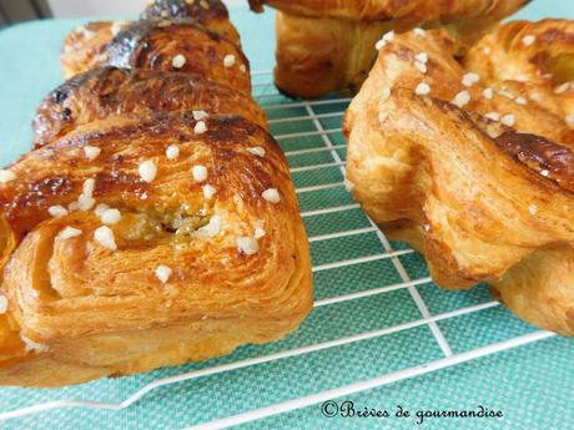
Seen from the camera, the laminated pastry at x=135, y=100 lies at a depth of 34.6 centimetres.
